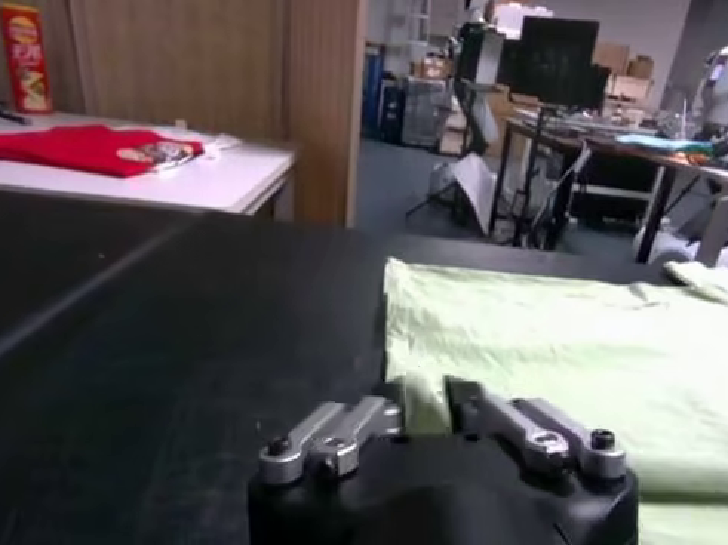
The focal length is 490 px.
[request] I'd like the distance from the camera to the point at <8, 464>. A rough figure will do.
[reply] 24 cm
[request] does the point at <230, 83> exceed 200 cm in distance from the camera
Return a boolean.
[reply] False
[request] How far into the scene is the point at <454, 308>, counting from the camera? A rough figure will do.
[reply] 42 cm
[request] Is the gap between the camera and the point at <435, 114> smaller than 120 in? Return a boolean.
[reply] False
